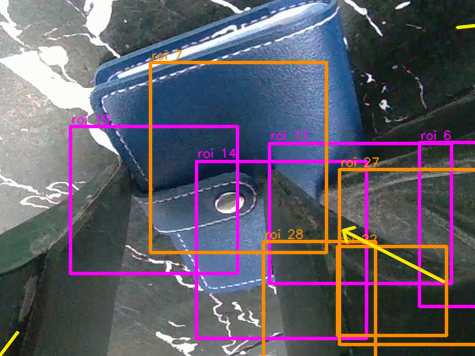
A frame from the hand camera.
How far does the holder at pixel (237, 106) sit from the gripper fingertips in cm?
about 3.2 cm
